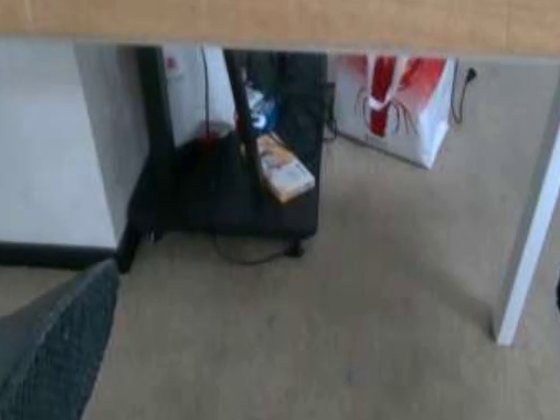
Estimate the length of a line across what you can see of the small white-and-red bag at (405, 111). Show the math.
Actual span ≈ 32.8 cm
Opposite edges: (333, 108), (451, 114)
Span in pixels = √((451 - 333)² + (114 - 108)²) = 118 px
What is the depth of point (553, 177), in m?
0.848
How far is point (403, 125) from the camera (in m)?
1.374
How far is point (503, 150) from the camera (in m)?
1.462
